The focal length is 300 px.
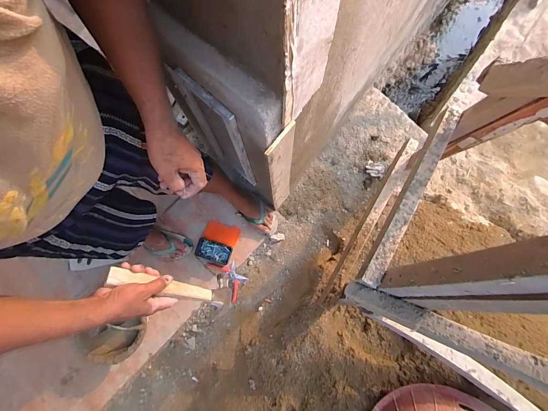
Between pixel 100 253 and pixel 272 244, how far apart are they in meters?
0.702

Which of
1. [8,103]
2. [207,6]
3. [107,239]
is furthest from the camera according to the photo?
[107,239]

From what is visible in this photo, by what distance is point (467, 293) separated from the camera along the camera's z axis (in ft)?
1.446

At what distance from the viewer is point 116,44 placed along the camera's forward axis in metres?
0.367

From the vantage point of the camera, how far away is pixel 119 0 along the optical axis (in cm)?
33.1

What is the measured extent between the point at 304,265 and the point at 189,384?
0.656 meters

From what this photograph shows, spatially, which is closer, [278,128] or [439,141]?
[278,128]

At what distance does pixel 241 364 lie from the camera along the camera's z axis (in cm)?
116.0

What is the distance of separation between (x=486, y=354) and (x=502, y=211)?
126.5 cm

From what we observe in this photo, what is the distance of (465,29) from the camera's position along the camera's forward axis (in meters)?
1.984

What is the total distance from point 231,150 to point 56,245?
24.29 inches

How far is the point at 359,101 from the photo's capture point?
4.555 feet

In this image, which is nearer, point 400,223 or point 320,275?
point 400,223

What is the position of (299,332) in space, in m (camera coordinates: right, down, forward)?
(0.095, 0.474, 1.111)

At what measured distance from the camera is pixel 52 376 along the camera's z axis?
1.159 m

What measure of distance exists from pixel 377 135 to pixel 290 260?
711mm

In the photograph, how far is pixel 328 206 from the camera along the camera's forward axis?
52.08 inches

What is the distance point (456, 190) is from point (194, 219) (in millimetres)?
1271

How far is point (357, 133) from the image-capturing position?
1381 mm

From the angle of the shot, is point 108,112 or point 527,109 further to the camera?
point 527,109

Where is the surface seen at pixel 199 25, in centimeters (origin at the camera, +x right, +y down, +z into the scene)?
(-13.0, -31.3, 51.7)

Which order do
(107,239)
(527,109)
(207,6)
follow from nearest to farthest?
(207,6), (527,109), (107,239)

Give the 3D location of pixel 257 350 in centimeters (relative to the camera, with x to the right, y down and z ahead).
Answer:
(-6.4, 55.6, 113.9)
